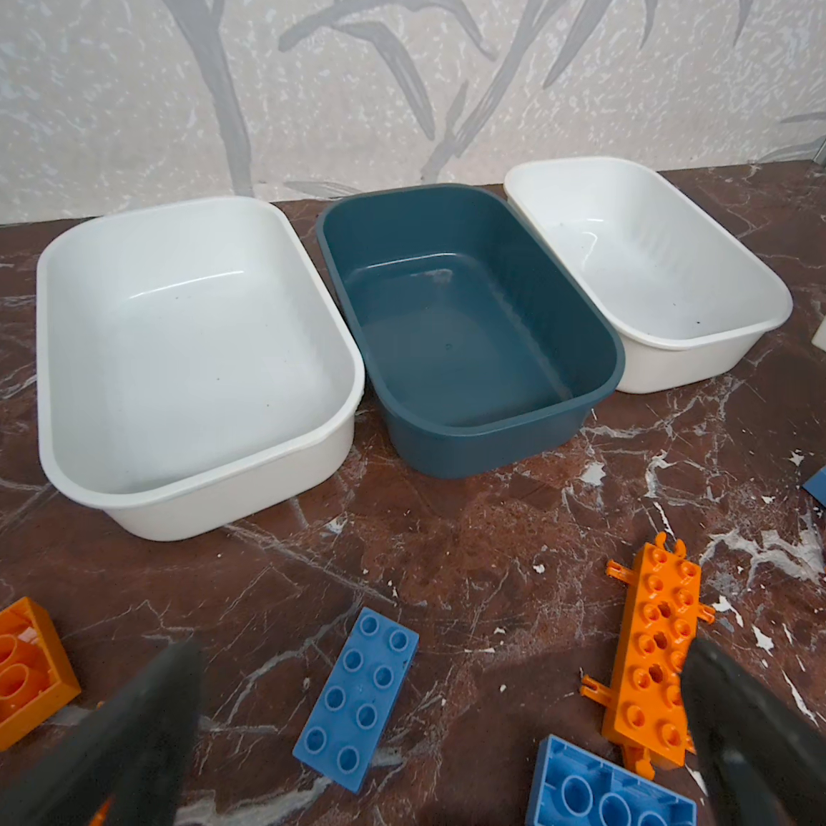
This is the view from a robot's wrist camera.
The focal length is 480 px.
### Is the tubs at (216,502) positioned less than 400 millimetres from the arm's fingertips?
Yes

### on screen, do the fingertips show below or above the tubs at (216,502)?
Below

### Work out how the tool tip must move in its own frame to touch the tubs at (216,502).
Left: 116 millimetres, down: 74 millimetres, forward: 144 millimetres

